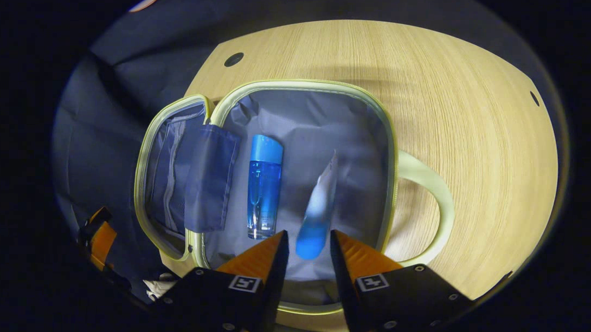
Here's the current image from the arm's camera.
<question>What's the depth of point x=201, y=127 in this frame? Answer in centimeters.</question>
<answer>20.5 cm</answer>
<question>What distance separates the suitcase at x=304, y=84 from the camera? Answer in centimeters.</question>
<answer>17.5 cm</answer>
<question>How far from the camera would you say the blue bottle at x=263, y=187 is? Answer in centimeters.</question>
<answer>21.1 cm</answer>
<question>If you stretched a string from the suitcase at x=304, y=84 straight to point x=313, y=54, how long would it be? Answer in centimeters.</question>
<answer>15.6 cm</answer>
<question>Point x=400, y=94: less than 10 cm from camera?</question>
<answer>nope</answer>
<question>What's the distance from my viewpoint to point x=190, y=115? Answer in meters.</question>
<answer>0.278 m</answer>
